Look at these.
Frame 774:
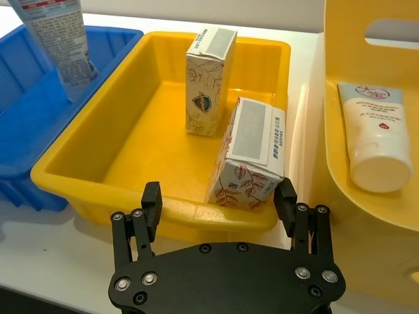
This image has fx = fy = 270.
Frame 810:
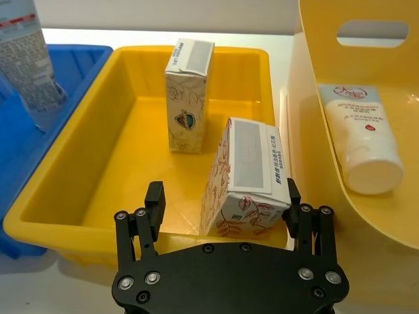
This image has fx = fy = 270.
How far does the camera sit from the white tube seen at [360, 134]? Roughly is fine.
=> approximately 24 cm
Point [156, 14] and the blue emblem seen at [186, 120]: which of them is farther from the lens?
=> point [156, 14]
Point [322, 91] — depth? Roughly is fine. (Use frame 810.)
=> approximately 33 cm
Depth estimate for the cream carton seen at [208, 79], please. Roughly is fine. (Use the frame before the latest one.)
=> approximately 23 cm
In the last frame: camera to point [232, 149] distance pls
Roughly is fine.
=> approximately 16 cm
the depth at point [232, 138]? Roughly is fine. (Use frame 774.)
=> approximately 16 cm
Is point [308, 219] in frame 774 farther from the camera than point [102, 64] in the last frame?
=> no
